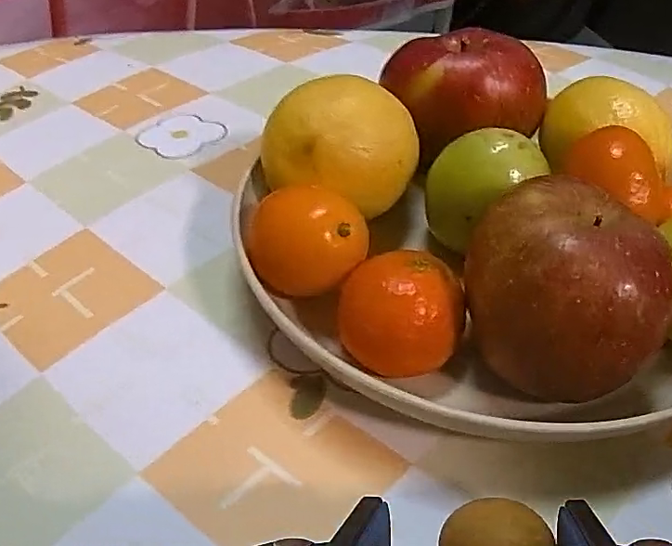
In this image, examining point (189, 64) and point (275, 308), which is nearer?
point (275, 308)

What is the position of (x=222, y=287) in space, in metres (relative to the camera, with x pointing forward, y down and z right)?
(0.247, 0.005, -0.041)

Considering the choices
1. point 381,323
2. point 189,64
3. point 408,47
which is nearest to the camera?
point 381,323

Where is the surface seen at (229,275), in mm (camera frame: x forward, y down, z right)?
(252, 0, -39)

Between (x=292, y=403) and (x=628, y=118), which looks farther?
(x=628, y=118)

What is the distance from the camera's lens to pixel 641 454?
0.193 m

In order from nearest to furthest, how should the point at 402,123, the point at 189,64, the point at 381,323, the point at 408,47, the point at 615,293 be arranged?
the point at 615,293
the point at 381,323
the point at 402,123
the point at 408,47
the point at 189,64

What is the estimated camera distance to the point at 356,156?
0.748ft

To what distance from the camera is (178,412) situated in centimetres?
20.5

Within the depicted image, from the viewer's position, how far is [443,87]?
25.7cm

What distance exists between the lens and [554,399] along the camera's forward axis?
0.622ft

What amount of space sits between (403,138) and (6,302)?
0.157 meters

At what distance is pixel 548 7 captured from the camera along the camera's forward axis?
125.2cm

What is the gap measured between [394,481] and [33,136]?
25.7cm

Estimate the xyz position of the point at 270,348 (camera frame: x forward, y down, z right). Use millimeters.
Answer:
(225, 24, -21)

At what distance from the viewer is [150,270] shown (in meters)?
0.253

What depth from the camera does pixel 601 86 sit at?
0.843ft

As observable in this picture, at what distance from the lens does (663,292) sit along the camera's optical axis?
17.6 cm

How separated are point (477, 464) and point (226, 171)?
0.173 meters

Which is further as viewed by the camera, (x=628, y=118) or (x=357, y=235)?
(x=628, y=118)

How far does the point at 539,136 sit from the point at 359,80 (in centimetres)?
7.9

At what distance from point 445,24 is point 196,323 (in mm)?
1229

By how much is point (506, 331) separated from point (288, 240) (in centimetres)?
7.0
